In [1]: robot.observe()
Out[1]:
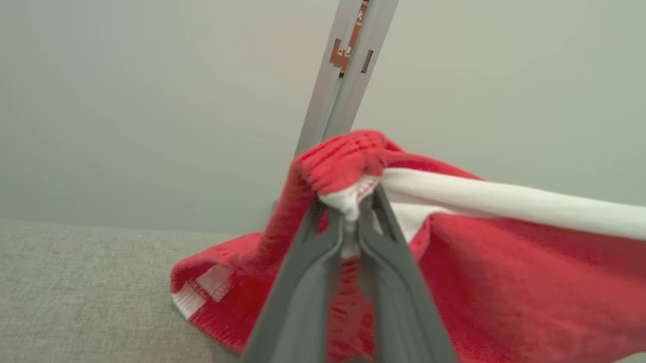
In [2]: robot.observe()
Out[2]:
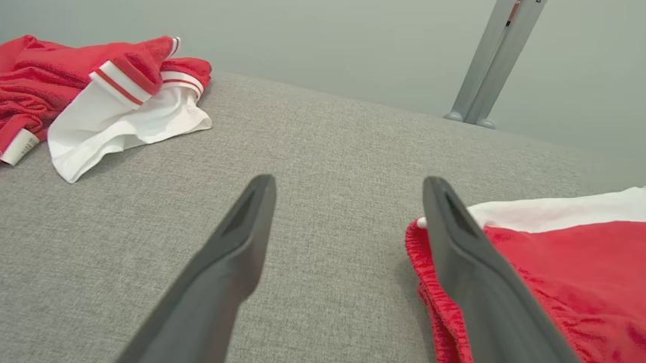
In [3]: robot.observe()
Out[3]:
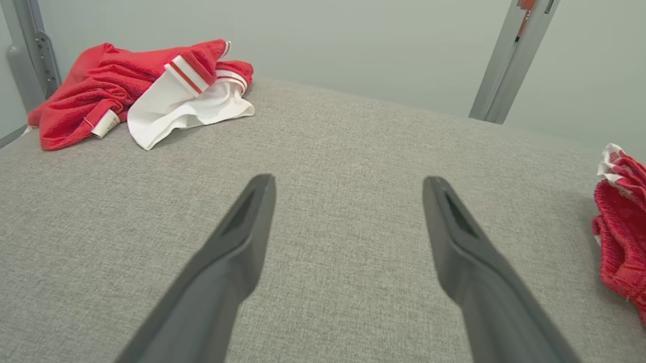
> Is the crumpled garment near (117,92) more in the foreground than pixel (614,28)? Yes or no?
yes
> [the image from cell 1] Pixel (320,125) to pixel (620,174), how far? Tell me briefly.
Straight line: 28.4 inches.
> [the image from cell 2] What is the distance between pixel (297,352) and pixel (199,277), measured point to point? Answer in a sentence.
My estimate is 5.2 inches.
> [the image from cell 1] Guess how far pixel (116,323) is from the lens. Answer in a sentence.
It's 8.2 inches away.
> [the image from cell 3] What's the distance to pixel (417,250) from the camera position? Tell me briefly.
10.1 inches, roughly.
